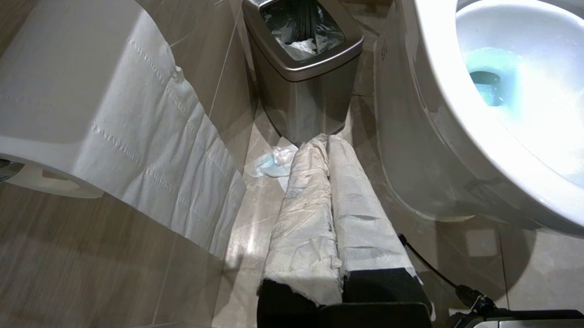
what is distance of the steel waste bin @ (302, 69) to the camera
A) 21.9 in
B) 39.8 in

A) 21.9 in

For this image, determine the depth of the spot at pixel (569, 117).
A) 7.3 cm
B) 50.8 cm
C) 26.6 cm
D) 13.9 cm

B) 50.8 cm

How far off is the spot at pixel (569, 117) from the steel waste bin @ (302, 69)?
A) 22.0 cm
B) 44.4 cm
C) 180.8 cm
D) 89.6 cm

B) 44.4 cm

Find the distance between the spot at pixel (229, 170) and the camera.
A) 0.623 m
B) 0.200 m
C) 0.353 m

C) 0.353 m

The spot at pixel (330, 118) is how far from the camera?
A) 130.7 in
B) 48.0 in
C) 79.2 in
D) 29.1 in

D) 29.1 in

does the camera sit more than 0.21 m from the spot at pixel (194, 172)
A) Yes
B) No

A) Yes

